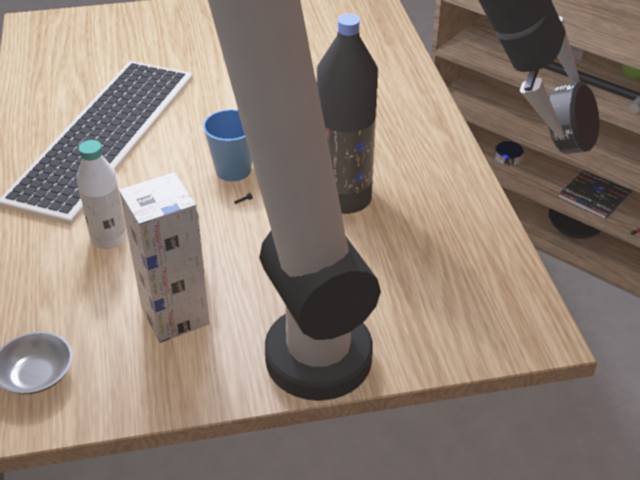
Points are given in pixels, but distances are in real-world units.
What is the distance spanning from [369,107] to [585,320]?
1.447 m

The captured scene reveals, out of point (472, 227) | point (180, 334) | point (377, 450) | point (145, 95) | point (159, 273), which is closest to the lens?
point (159, 273)

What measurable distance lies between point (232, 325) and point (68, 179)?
40.7 cm

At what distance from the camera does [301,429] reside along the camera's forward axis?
7.414 ft

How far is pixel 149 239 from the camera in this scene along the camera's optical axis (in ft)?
3.633

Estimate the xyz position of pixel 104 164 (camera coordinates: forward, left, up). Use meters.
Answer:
(1.287, 0.301, 0.106)

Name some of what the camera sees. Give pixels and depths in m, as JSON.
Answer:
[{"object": "cup", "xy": [228, 151], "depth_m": 1.430}, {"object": "can", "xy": [575, 117], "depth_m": 1.087}]

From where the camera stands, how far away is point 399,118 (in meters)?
1.613

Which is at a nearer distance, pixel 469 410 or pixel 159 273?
pixel 159 273

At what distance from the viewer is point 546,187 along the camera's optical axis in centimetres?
266.2

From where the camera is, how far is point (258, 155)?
3.030 ft

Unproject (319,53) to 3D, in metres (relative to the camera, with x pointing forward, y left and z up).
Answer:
(1.772, 0.001, 0.359)

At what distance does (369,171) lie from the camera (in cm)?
139.2

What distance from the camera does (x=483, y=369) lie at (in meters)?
1.198

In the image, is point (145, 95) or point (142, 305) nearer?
point (142, 305)

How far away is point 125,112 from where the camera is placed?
62.82 inches

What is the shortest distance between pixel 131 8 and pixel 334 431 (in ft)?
3.602

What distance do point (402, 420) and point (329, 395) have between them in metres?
1.174
